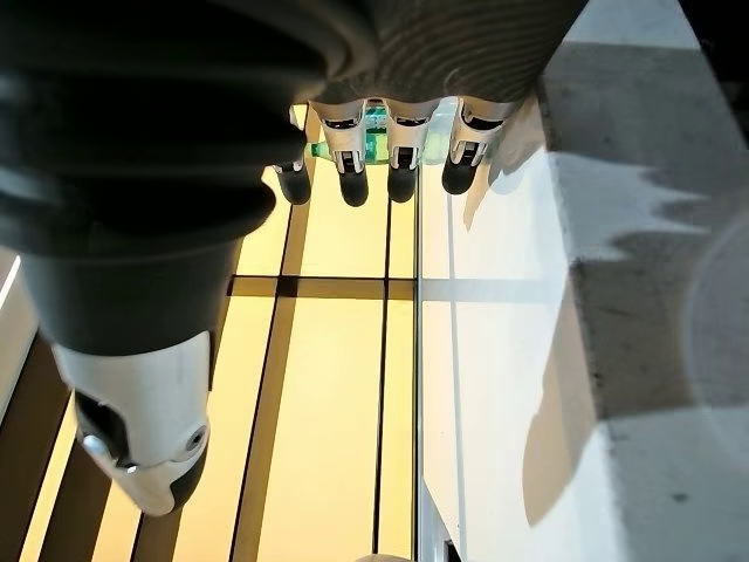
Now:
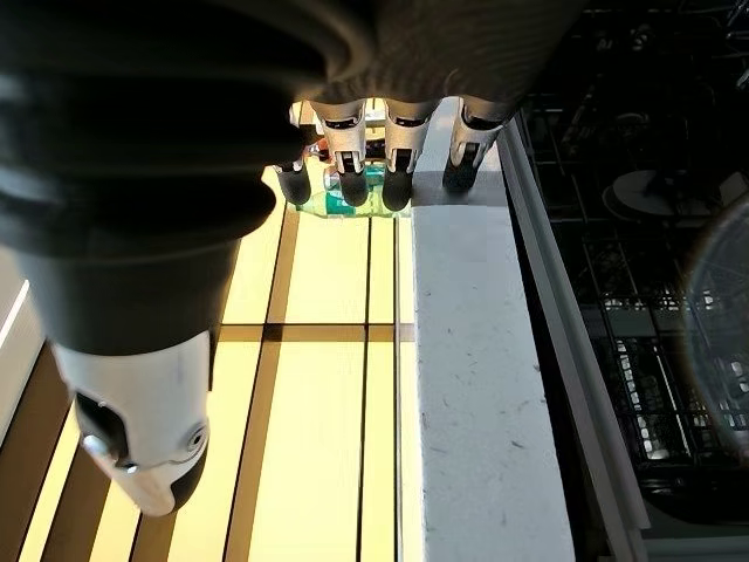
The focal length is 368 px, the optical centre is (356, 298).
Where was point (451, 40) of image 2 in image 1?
on the gripper
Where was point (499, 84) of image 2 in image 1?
on the gripper
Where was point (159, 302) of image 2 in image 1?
on the gripper
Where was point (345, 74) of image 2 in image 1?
on the gripper
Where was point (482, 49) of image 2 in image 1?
on the gripper
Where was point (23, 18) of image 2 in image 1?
on the gripper
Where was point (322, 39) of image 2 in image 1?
on the gripper
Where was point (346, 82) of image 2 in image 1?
on the gripper
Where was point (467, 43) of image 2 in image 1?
on the gripper
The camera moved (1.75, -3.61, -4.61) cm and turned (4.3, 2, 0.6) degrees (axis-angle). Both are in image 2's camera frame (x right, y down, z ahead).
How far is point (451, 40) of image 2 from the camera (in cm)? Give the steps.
In image 1: it moves with the camera, so can't triangulate
Depth ≈ 6.4 cm
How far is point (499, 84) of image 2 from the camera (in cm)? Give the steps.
In image 1: it moves with the camera, so can't triangulate
Depth ≈ 7.7 cm
